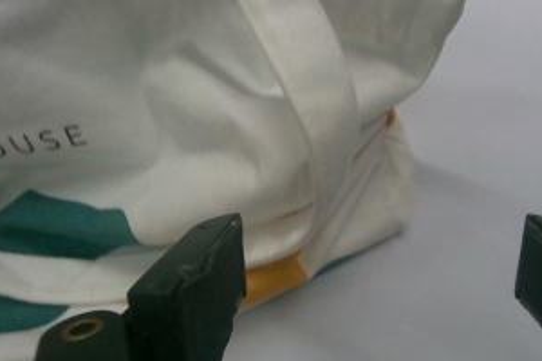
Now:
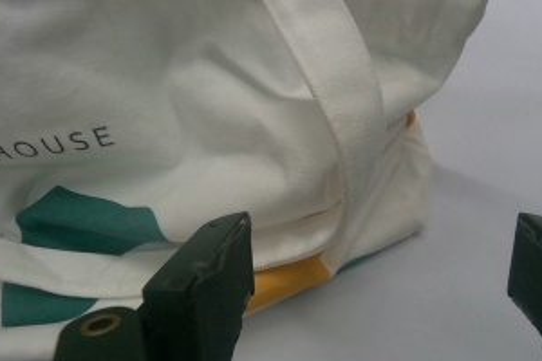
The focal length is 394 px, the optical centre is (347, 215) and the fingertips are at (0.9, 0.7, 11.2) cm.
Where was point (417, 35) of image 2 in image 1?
[395, 33]
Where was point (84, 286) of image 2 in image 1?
[55, 292]
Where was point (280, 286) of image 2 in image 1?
[257, 288]
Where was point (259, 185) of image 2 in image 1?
[232, 184]
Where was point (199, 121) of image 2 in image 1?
[173, 119]
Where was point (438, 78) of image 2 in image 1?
[417, 76]
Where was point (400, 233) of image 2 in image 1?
[381, 233]
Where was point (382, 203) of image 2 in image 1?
[362, 202]
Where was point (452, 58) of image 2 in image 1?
[432, 56]
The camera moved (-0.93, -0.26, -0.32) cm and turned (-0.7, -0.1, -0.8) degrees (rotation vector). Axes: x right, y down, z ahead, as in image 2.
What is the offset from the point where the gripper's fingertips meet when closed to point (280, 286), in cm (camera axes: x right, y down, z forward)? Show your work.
Same point in image 1: (257, 288)
Lens distortion: small
With the camera's turn undone = (257, 288) rotated by (0.7, 0.1, 0.8) degrees = (257, 282)
Shift in x = 257 - 280 = -23 px
Pixels from centre = 257 - 347 = -90 px
Depth = (focal length × move right - pixels from centre × move ahead) / shift = (394 × (-0.93) - (-90) × (-0.32)) / (-23) = (-366.42 - 28.8) / (-23) = -395.22 / (-23) = 17.2 cm
Right of the camera = (x - centre x) × depth / focal length = (280 - 347) × 17.2 / 394 = -2.9 cm
Down from the camera = (y - centre y) × depth / focal length = (286 - 215) × 17.2 / 394 = 3.1 cm
From the fingertips = (right, down, depth) - fingertips = (-2.9, 3.1, 17.2) - (0.9, 0.7, 11.2) = (-3.8, 2.4, 6.0) cm
Between the fingers? no
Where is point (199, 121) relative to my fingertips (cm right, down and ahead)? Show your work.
Same point in image 1: (173, 119)
Lens distortion: small
With the camera's turn undone = (173, 119) rotated by (0.7, 0.1, 0.8) degrees = (175, 112)
Shift in x = 175 - 199 = -24 px
Pixels from centre = 175 - 347 = -172 px
Depth = (focal length × move right - pixels from centre × move ahead) / shift = (394 × (-0.93) - (-172) × (-0.32)) / (-24) = (-366.42 - 55.04) / (-24) = -421.46 / (-24) = 17.6 cm
Right of the camera = (x - centre x) × depth / focal length = (199 - 347) × 17.6 / 394 = -6.6 cm
Down from the camera = (y - centre y) × depth / focal length = (121 - 215) × 17.6 / 394 = -4.2 cm
From the fingertips = (right, down, depth) - fingertips = (-6.6, -4.2, 17.6) - (0.9, 0.7, 11.2) = (-7.5, -4.9, 6.4) cm
Between the fingers? no
